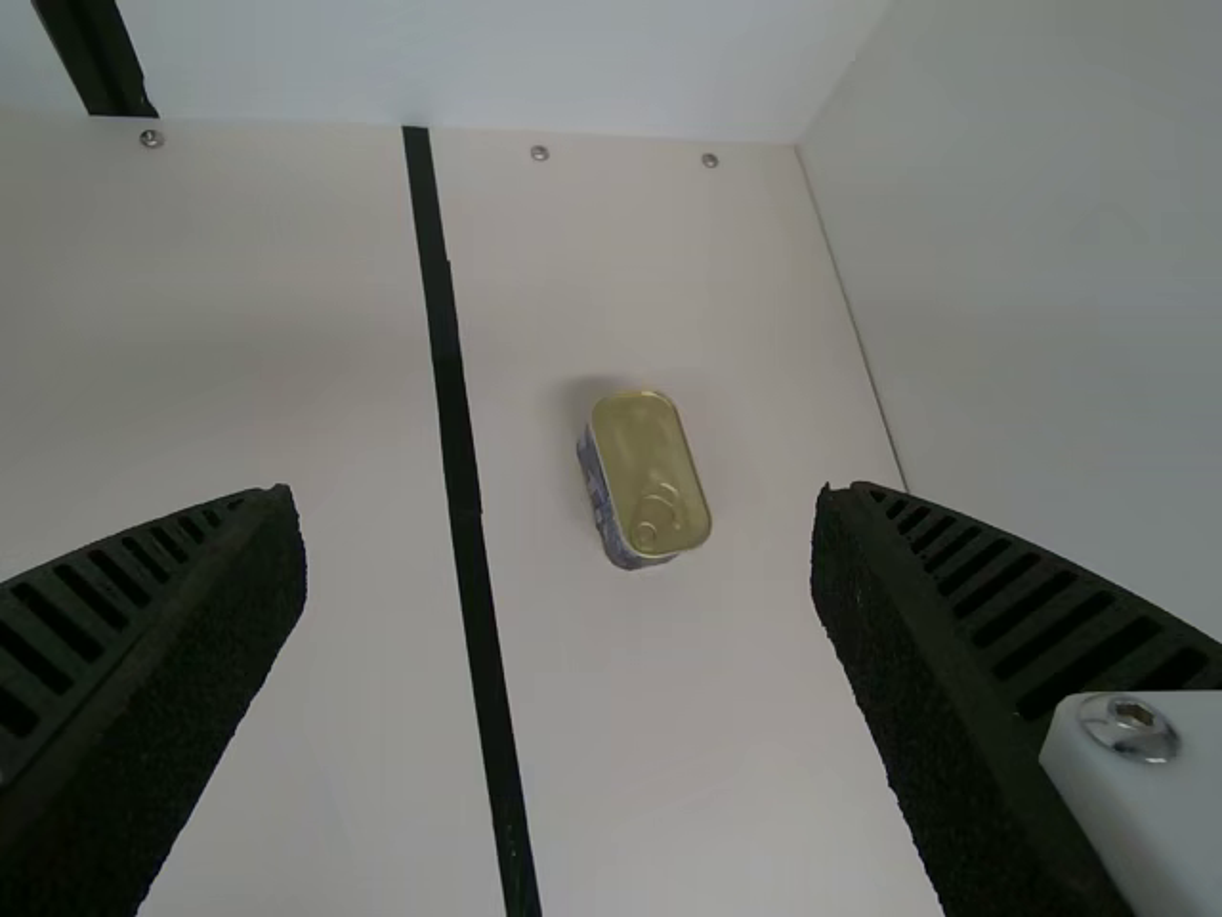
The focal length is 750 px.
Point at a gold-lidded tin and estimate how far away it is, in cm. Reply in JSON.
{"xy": [642, 482], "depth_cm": 43.0}
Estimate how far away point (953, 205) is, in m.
0.478
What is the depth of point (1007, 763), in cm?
6.4
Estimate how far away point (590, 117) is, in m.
0.562
